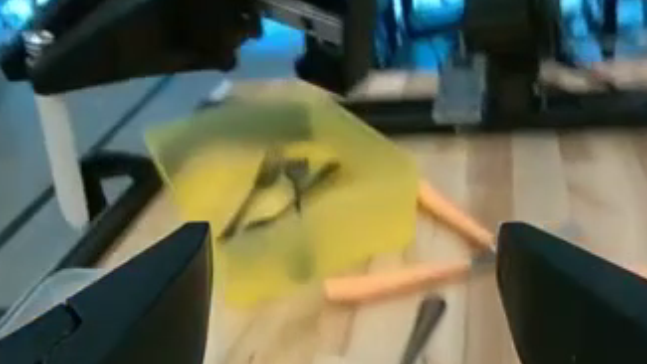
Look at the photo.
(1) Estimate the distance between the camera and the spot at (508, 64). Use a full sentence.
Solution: The camera is separated from the spot at (508, 64) by 66.2 centimeters.
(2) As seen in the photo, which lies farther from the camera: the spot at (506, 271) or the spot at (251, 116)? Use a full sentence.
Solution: As for the spot at (506, 271) and the spot at (251, 116), the farther away is the spot at (251, 116).
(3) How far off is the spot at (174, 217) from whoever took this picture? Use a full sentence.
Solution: The estimated depth of the spot at (174, 217) from the camera is 62.3 centimeters.
